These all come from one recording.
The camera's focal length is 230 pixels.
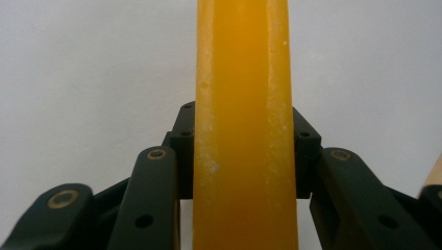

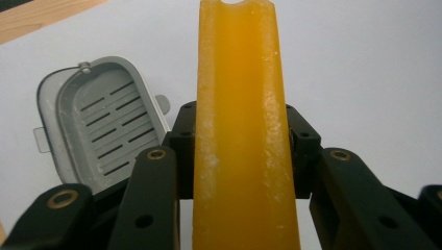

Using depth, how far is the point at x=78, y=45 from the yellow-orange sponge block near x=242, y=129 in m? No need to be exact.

0.26 metres

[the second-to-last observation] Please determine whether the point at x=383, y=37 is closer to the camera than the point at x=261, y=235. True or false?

false

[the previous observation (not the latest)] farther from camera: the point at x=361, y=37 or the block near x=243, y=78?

the point at x=361, y=37

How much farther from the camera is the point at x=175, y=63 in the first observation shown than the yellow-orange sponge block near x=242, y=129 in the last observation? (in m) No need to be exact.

0.07 metres

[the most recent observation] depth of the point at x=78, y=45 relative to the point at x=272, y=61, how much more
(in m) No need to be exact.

0.17 metres

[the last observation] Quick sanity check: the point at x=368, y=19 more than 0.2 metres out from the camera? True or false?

true

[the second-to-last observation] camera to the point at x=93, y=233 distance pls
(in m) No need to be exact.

0.06 metres

